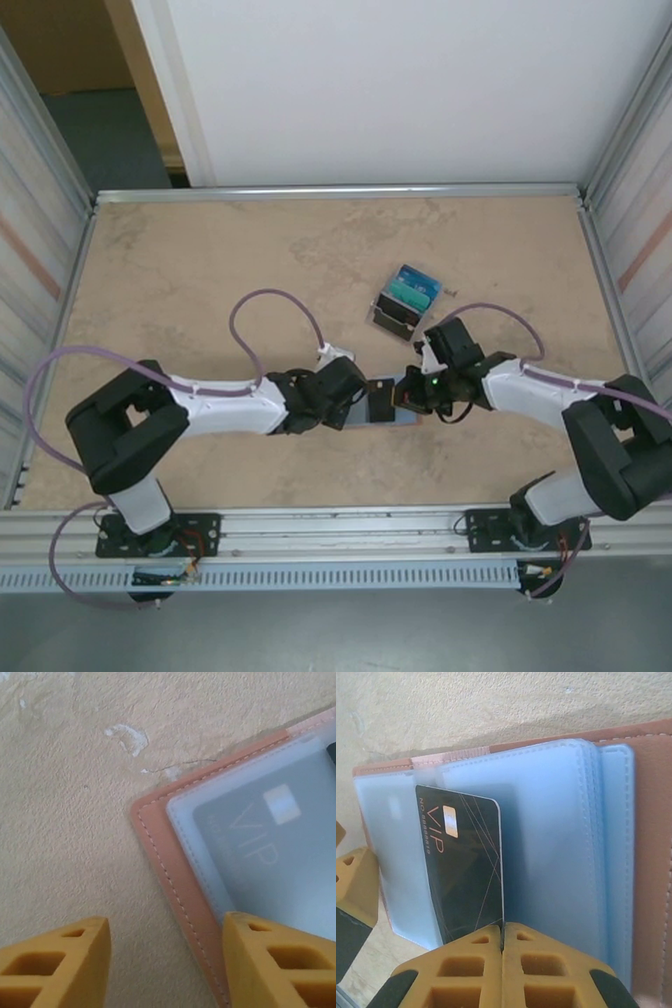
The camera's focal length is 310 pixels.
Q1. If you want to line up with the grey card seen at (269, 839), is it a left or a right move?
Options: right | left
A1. right

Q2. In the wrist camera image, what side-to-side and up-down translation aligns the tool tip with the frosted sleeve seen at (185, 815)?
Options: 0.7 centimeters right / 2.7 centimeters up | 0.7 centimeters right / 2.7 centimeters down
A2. 0.7 centimeters right / 2.7 centimeters up

